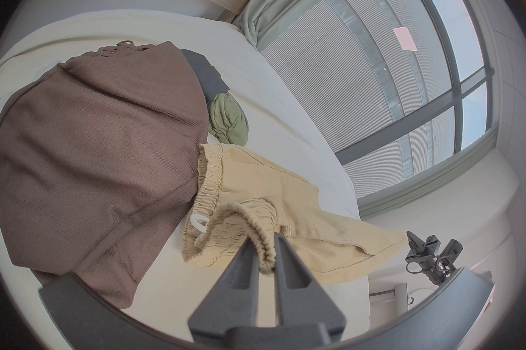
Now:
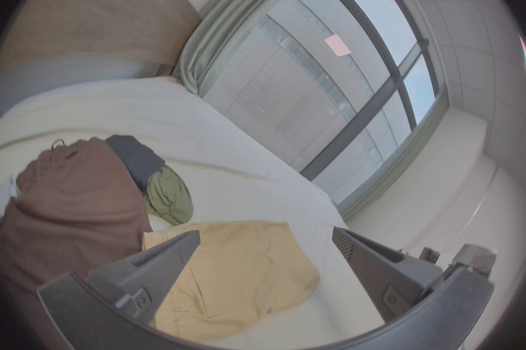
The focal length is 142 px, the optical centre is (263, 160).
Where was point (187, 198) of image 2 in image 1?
[245, 127]
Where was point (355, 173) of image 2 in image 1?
[383, 174]
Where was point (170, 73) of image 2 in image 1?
[232, 21]
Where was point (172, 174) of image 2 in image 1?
[235, 101]
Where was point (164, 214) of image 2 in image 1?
[220, 133]
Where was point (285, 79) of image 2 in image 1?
[345, 56]
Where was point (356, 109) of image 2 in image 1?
[405, 112]
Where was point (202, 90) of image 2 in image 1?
[261, 45]
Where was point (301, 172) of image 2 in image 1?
[336, 153]
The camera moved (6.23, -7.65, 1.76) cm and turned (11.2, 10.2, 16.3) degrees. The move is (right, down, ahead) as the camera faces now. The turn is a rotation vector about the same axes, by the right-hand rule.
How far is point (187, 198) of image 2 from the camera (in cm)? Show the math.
In image 1: (245, 127)
Lens distortion: too large to triangulate
Depth by eye ≈ 28.3 cm
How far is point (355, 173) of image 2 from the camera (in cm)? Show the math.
In image 1: (383, 174)
Lens distortion: too large to triangulate
Depth by eye ≈ 160.3 cm
